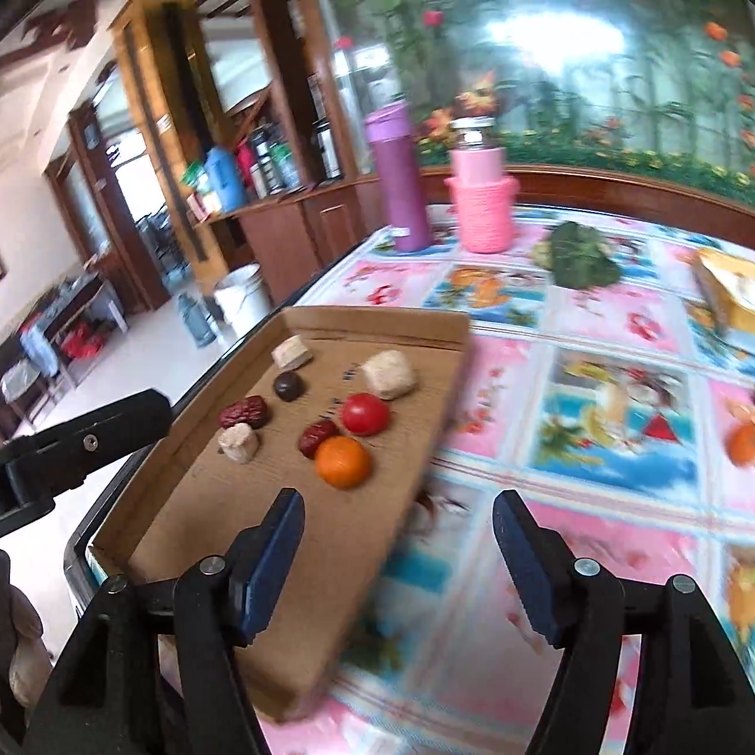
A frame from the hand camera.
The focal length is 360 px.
Question: Does nudging the pink knitted jar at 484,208 toward the left edge of the picture mean closing in on the red tomato at 365,415 sideways?
Answer: yes

Question: If an ultrasonic sensor beside the lens pinged both, which echo would return last: the pink knitted jar or the orange at 342,462?
Answer: the pink knitted jar

Question: Viewed upside down, would the orange at 342,462 look higher in the photo than the purple flask?
Answer: yes

Question: With x set to the pink knitted jar's center column, would img[:, :x] contain the red tomato at 365,415's center?
Answer: yes

